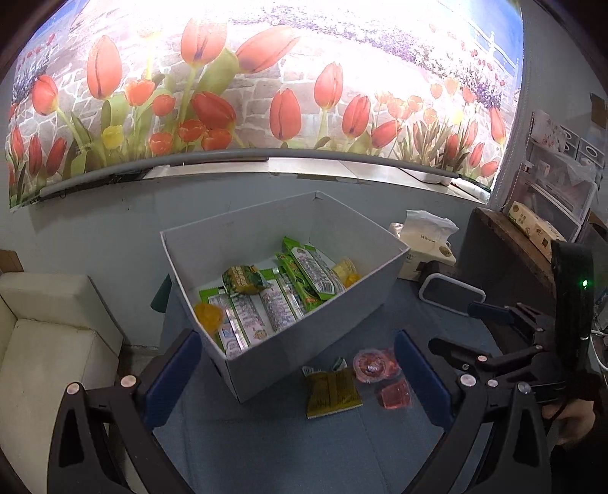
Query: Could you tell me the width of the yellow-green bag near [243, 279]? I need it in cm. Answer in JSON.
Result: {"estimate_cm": 6.2}
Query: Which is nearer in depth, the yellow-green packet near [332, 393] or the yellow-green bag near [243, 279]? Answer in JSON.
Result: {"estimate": "yellow-green packet"}
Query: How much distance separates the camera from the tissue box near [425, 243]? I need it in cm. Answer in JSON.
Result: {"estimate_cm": 40.8}
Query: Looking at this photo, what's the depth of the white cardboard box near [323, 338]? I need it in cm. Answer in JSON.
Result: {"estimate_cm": 27.1}
